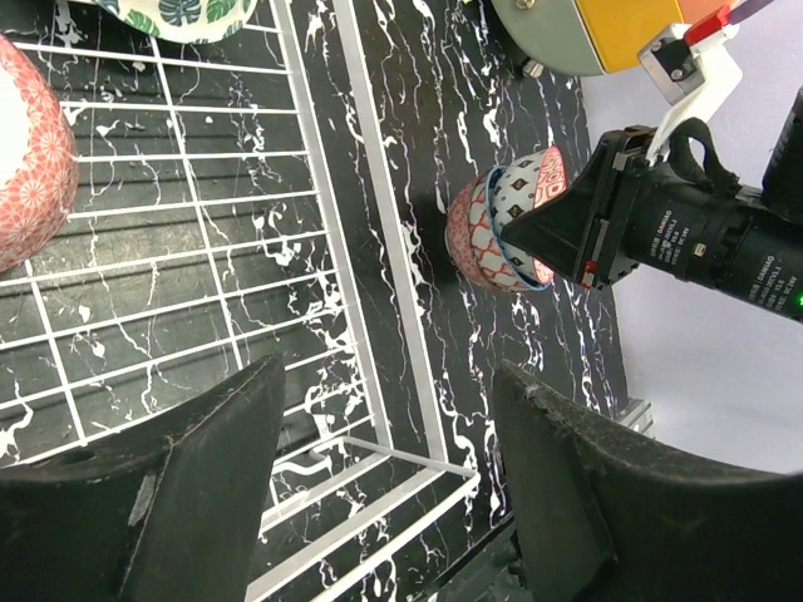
To get the red-patterned bowl @ (38,156) out of the picture by the longest sideways route, do I slide it left or right? Answer in JSON.
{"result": "right"}
If this image were displayed normally, would the part of the red-patterned bowl @ (38,156) show up on the right or left half? Answer in JSON.
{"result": "left"}
